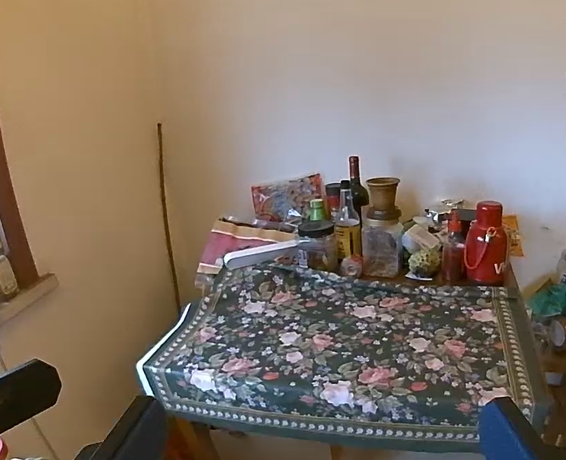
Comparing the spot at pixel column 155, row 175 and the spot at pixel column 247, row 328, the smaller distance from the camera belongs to the spot at pixel column 247, row 328.
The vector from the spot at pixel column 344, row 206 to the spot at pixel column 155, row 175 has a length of 73.9 cm.
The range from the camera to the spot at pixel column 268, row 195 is 137.4 cm.
